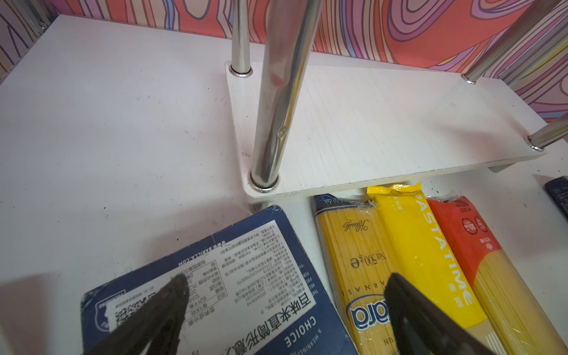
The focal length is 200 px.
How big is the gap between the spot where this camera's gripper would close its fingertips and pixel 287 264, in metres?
0.059

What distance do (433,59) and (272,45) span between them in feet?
2.280

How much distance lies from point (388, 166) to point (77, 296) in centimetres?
33.3

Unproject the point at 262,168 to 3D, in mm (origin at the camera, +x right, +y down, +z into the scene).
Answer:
(-19, -5, 170)

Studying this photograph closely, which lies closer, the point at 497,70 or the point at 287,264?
the point at 287,264

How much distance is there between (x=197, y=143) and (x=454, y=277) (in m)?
0.351

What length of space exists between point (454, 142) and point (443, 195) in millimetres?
87

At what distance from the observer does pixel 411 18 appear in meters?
0.482

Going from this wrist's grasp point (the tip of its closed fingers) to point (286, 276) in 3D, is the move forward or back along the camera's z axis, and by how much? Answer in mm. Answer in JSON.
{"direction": "forward", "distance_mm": 53}

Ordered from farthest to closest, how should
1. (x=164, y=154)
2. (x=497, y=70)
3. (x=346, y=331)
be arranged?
(x=497, y=70)
(x=164, y=154)
(x=346, y=331)

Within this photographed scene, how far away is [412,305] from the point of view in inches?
2.90

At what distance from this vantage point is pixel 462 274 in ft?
0.763

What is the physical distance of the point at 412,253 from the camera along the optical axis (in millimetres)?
234

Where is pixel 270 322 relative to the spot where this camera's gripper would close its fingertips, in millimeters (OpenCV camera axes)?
(-10, 42, 37)

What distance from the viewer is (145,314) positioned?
0.233 feet

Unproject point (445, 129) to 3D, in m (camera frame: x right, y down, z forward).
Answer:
(0.248, -0.066, 0.306)

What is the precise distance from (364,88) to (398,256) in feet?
0.769

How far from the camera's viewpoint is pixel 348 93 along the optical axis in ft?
0.979

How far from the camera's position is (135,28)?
37.7 cm

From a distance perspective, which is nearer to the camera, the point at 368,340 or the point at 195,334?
the point at 195,334

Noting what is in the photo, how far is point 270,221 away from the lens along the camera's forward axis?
16.7cm

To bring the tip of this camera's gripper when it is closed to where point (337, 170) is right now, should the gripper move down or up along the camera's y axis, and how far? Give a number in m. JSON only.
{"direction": "up", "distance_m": 0.054}

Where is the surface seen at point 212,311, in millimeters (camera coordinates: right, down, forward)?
(-47, 82, 127)

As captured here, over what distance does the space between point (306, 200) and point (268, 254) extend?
12.3 cm

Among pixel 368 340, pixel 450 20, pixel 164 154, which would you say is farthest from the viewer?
pixel 450 20

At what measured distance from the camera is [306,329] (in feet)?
0.444

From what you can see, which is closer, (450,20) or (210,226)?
(210,226)
